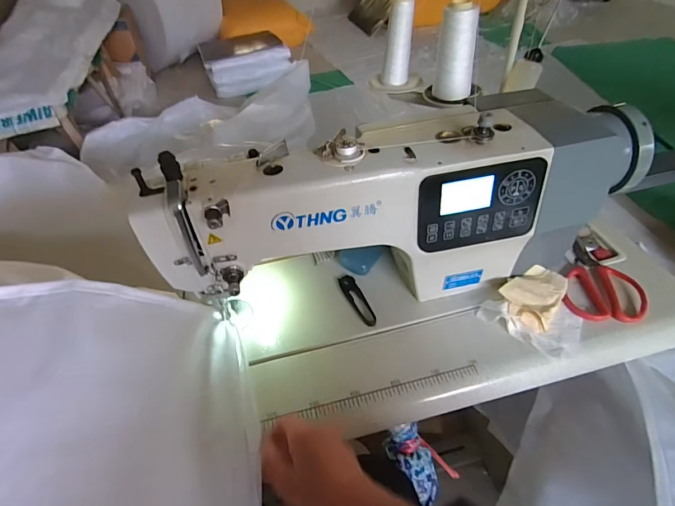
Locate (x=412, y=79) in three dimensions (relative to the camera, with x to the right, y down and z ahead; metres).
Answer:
(0.168, -0.386, 0.890)

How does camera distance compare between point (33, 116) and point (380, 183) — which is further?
point (33, 116)

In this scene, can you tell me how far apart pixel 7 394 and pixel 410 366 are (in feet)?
1.457

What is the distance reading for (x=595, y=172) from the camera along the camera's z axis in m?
0.505

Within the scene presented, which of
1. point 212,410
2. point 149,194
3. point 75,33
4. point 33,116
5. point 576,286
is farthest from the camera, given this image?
point 75,33

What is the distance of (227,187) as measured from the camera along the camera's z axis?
1.363 ft

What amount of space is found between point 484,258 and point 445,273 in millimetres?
57

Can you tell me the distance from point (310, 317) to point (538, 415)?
49.1cm

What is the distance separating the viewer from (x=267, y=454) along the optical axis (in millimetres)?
402

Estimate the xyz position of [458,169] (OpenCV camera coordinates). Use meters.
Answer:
(0.129, -0.089, 0.428)

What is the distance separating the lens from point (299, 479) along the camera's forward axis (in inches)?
14.51

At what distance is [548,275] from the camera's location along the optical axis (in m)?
0.584

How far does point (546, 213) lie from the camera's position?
571mm

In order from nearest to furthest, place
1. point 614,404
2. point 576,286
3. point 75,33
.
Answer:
1. point 576,286
2. point 614,404
3. point 75,33

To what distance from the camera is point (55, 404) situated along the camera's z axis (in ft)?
1.370

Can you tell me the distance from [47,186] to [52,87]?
2.558 feet

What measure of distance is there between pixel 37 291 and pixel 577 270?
2.375 feet

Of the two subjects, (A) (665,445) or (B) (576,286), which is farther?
(B) (576,286)

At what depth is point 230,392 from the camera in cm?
48.6

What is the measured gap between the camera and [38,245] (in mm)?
882

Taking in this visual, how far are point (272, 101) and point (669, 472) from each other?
182.8 cm

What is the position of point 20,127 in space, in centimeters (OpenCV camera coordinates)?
(-140.4, -55.5, 177.0)

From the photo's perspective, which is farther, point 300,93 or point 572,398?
point 300,93
